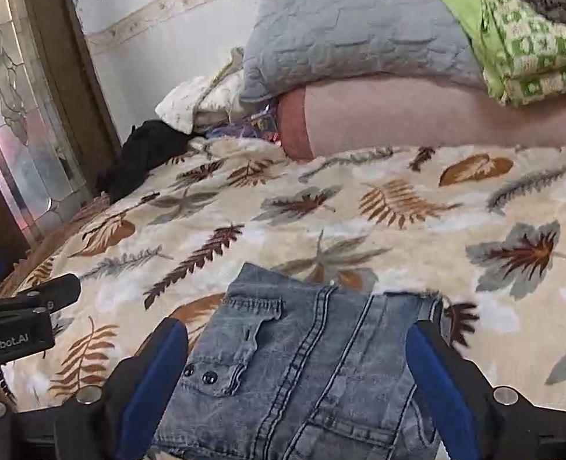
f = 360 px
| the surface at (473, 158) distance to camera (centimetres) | 63 |
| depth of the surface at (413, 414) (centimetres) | 23 |
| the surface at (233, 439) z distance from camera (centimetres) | 23 |
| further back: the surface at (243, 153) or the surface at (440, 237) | surface at (243, 153) |
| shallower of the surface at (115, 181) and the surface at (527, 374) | surface at (527, 374) |
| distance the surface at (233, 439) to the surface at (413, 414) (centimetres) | 13 |
